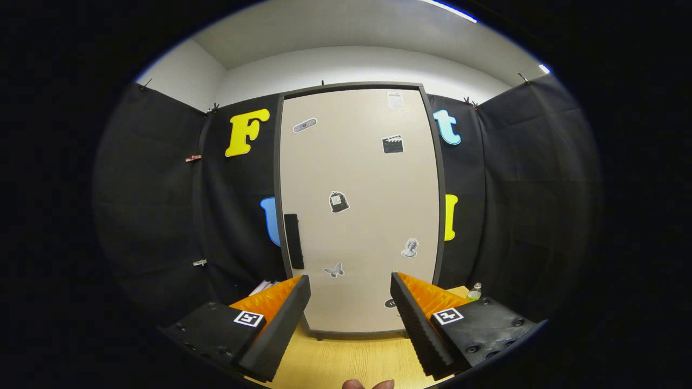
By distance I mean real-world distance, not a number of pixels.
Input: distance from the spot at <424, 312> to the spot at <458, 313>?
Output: roughly 2.1 centimeters
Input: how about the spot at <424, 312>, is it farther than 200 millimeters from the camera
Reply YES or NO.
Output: NO
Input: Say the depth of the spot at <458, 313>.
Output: roughly 5.7 centimeters
